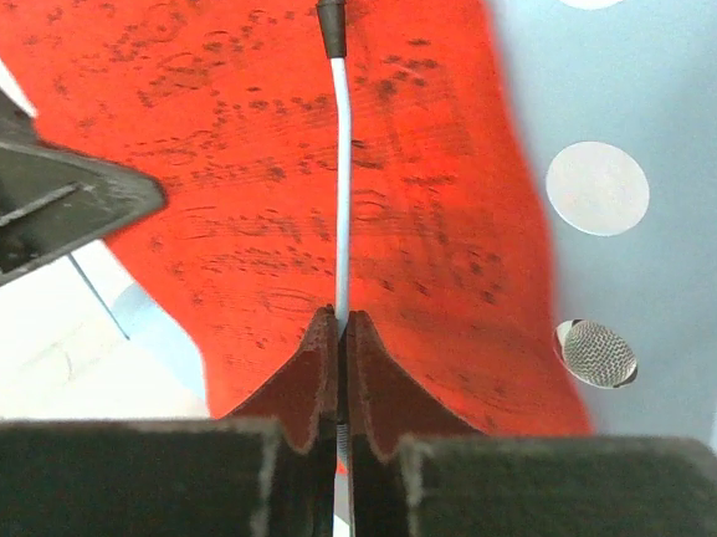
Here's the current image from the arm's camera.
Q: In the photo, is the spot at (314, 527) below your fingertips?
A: Yes
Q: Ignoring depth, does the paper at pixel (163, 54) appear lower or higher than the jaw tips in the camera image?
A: Higher
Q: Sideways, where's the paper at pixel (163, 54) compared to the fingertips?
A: Left: 63 mm
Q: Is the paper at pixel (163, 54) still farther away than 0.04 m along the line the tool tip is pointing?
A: Yes
